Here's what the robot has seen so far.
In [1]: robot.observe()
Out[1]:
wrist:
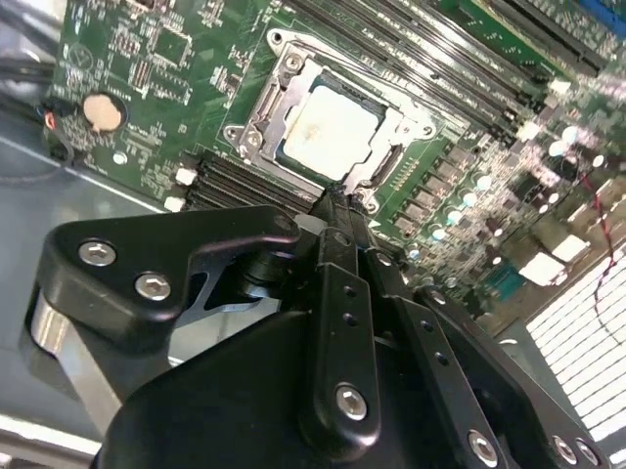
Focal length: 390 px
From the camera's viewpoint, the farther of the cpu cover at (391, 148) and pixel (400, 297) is the cpu cover at (391, 148).
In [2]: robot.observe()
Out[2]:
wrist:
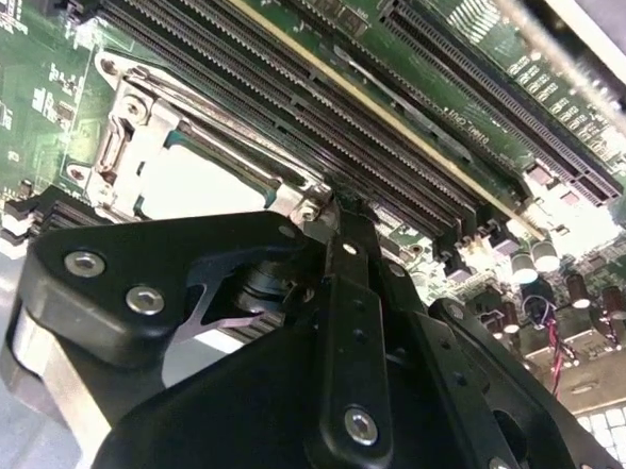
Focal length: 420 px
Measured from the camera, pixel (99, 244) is 77 millimeters away.
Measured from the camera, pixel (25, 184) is 181 millimeters away.
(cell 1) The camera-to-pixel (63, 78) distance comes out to 205 millimeters.
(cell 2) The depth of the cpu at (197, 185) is 154 millimeters.
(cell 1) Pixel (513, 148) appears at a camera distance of 200 millimeters.
